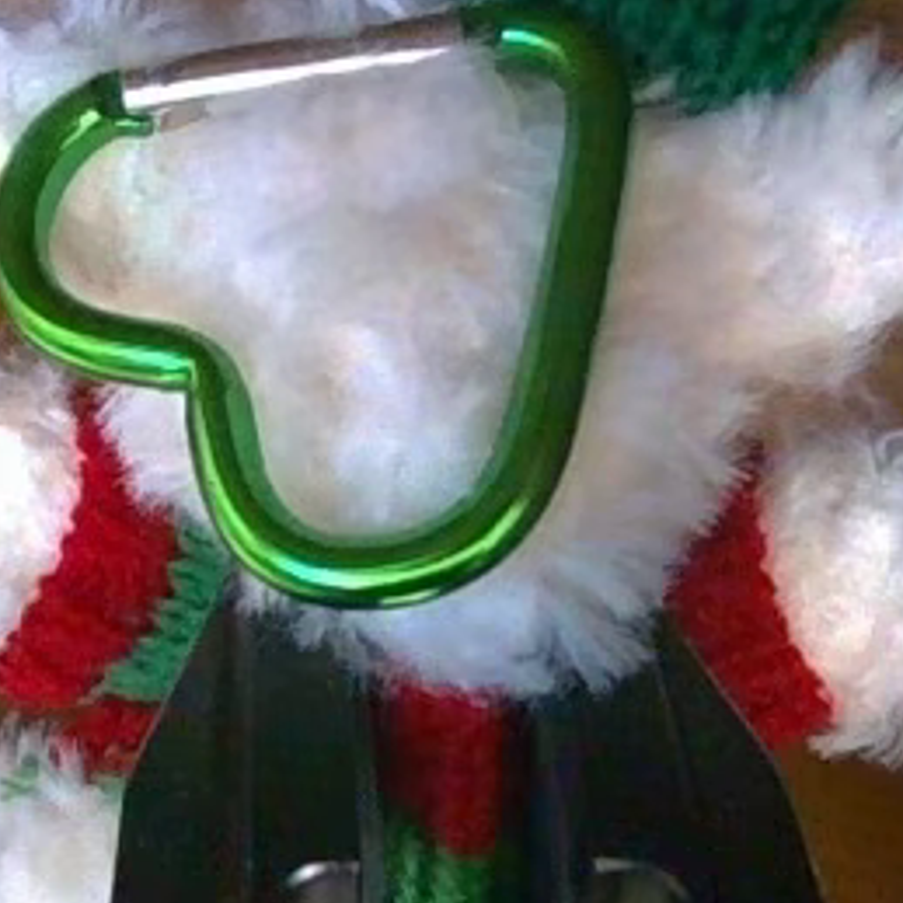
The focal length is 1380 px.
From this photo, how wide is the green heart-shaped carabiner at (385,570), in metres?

about 0.032 metres

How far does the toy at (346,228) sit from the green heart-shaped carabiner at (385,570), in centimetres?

about 2.0 centimetres

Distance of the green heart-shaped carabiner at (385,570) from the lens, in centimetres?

about 7.6 centimetres

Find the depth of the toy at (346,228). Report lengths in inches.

about 3.2 inches

